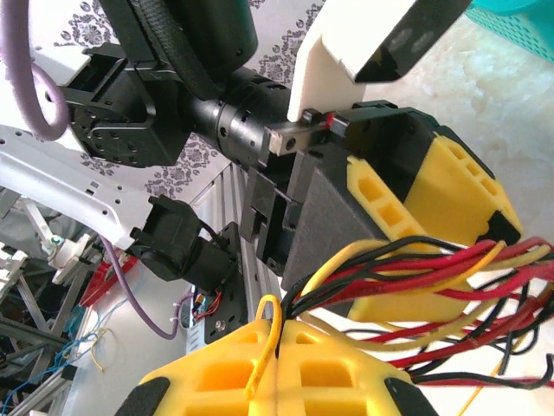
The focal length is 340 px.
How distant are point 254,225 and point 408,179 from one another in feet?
0.280

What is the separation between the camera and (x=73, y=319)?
316.7 centimetres

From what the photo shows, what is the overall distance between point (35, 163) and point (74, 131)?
0.538ft

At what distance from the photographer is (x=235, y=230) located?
1.759ft

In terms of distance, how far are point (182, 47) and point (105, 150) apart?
112 mm

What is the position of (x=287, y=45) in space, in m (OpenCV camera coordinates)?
(0.020, -0.307, 0.627)

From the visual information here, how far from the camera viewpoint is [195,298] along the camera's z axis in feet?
1.702

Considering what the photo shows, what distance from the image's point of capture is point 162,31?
0.504 feet

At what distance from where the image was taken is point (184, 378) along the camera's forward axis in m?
0.064

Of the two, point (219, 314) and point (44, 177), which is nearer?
point (44, 177)

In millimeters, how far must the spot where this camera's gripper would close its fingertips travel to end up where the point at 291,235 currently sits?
61

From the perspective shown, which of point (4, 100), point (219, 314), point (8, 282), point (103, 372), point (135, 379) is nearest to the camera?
point (4, 100)

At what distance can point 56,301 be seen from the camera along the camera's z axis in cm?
337.0

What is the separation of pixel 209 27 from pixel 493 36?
36.9 cm

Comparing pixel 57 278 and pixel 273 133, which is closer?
pixel 273 133

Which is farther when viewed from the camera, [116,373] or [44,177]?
[116,373]

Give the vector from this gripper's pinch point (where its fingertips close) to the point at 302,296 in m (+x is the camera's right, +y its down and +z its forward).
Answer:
(0.006, -0.012, 0.002)

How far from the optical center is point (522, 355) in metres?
0.206

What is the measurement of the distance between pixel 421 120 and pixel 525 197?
148mm

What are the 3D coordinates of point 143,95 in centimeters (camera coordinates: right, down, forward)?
(-7.9, -6.9, 20.1)

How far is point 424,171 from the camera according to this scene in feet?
0.563

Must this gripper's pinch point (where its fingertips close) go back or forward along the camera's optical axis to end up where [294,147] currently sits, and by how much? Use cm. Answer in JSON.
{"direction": "forward", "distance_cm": 5.1}

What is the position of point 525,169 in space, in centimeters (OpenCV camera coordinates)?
(19.8, -3.4, 26.9)

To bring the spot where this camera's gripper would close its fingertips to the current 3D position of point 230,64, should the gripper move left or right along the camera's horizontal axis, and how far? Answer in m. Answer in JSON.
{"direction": "left", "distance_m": 0.025}

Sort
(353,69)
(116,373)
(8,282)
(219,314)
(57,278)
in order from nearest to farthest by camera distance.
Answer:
(353,69)
(219,314)
(116,373)
(57,278)
(8,282)

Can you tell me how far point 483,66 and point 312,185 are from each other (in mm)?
357

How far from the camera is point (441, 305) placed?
11.3 centimetres
